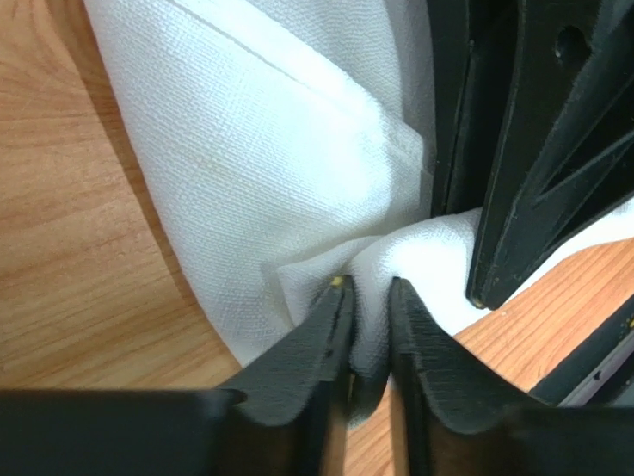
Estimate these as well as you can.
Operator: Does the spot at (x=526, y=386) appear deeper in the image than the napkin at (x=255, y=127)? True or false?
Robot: true
